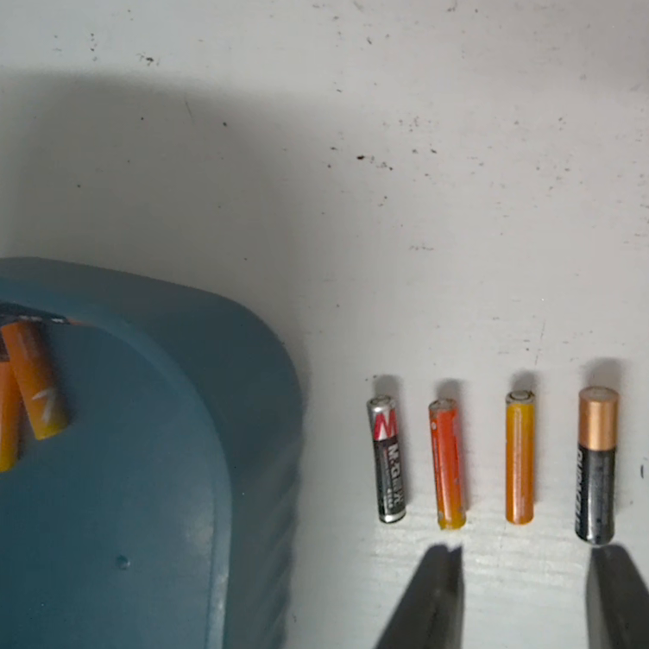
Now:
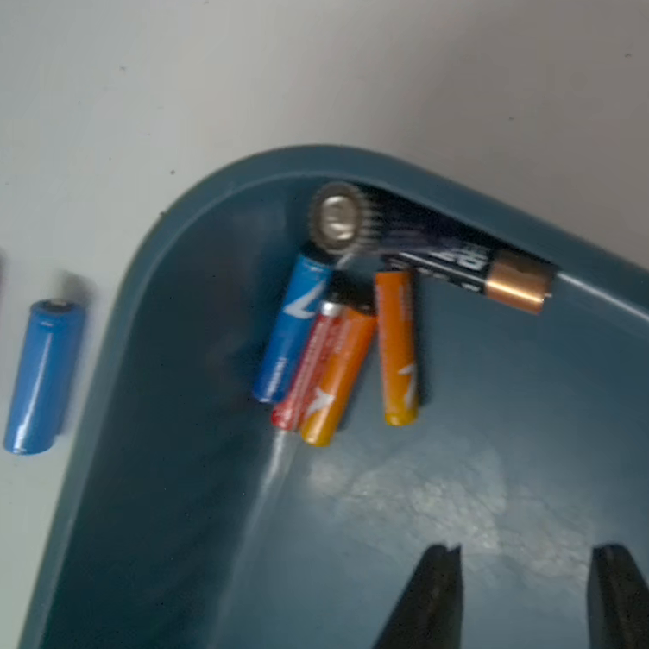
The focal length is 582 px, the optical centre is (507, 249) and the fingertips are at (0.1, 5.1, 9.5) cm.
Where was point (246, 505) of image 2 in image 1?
out of view
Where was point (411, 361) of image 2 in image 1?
[45, 386]
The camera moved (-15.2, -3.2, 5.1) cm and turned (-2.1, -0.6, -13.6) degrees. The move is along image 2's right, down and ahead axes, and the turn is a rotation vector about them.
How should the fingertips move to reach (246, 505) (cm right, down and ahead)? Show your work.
Match in image 1: out of view, so can't triangulate
Depth ≈ 19.1 cm
Right of the camera ≈ -8.6 cm
Down from the camera ≈ 7.9 cm
From the fingertips = (right, down, depth) - fingertips = (-8.6, 7.9, 19.1) - (0.1, 5.1, 9.5) = (-8.7, 2.8, 9.6) cm
Would closing now pinch that exact spot? no
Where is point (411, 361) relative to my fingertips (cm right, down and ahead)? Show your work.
Match in image 1: (45, 386)
Lens distortion: small
With the camera's turn undone = (45, 386) rotated by (2.1, 0.6, 13.6) degrees = (40, 253)
Parallax in x = 40 - 411 = -371 px
Pixels from centre = 40 - 507 = -467 px
Depth = (focal length * move right - pixels from centre * move ahead) / parallax = (582 * (-15.2) - (-467) * 5.1) / (-371) = (-8846.4 - (-2381.7)) / (-371) = -6464.7 / (-371) = 17.4 cm
Right of the camera ≈ -2.9 cm
Down from the camera ≈ 3.1 cm
From the fingertips = (right, down, depth) - fingertips = (-2.9, 3.1, 17.4) - (0.1, 5.1, 9.5) = (-3.0, -2.0, 7.9) cm
Would closing now pinch that exact spot? no
